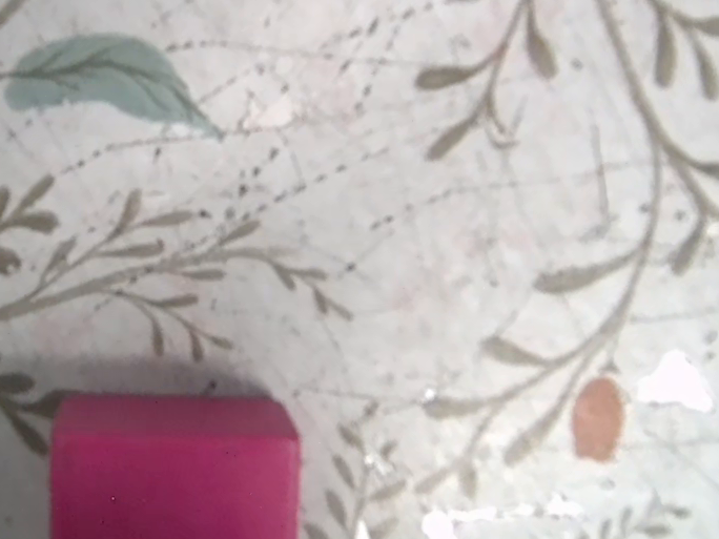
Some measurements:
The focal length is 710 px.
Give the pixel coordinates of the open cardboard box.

I can't find the open cardboard box in this picture.

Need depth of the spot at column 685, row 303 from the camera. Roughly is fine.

11 cm from the camera.

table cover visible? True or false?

true

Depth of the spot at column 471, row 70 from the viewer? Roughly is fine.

It's roughly 10 cm from the lens.

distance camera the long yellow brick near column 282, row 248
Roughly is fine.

This image doesn't seem to have a long yellow brick in it.

